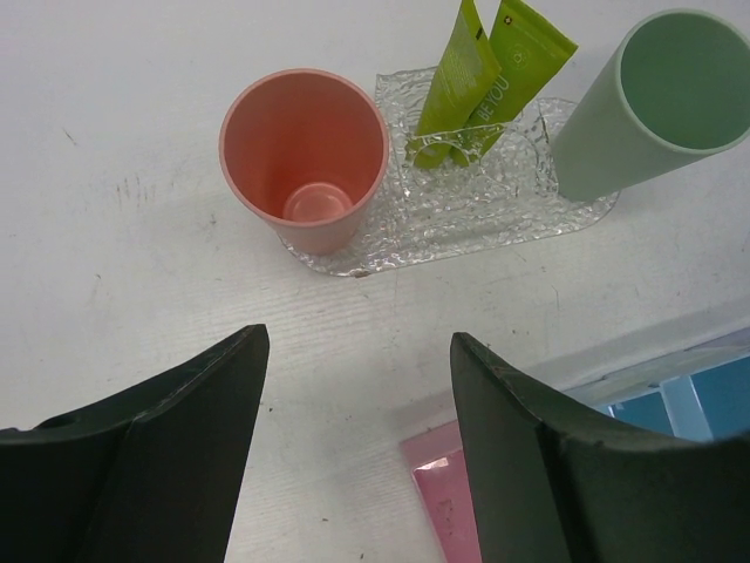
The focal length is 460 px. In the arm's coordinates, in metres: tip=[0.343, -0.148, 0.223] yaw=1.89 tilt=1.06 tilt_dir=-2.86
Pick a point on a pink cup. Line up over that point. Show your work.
Pink cup: at (306, 158)
Spot straight below the gripper: (349, 354)
Offset right in the image ≈ -0.034 m
Offset up in the image ≈ 0.137 m
Image right, in the arm's axes = (cos(yaw), sin(yaw)) = (cos(1.89), sin(1.89)) = (-0.314, 0.949)
Image up, in the arm's axes = (-sin(yaw), cos(yaw)) = (-0.949, -0.314)
Move = offset right · image right + offset up · image up = -0.034 · (-0.314, 0.949) + 0.137 · (-0.949, -0.314) = (-0.119, -0.075) m
Goal = tip + move = (0.343, -0.148) + (-0.119, -0.075) = (0.224, -0.223) m
Length of the move = √((-0.119)² + (-0.075)²) = 0.141 m
Lined up before moving (within 0.02 m)? 0.141 ≥ 0.02, so no
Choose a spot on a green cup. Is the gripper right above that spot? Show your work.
Green cup: at (662, 99)
Spot straight below the gripper: (349, 354)
Offset right in the image ≈ 0.212 m
Offset up in the image ≈ 0.175 m
Image right, in the arm's axes = (cos(yaw), sin(yaw)) = (cos(1.89), sin(1.89)) = (-0.314, 0.949)
Image up, in the arm's axes = (-sin(yaw), cos(yaw)) = (-0.949, -0.314)
Move = offset right · image right + offset up · image up = 0.212 · (-0.314, 0.949) + 0.175 · (-0.949, -0.314) = (-0.233, 0.146) m
Goal = tip + move = (0.343, -0.148) + (-0.233, 0.146) = (0.110, -0.002) m
Length of the move = √((-0.233)² + 0.146²) = 0.275 m
Lined up (within 0.02 m)? 0.275 ≥ 0.02, so no
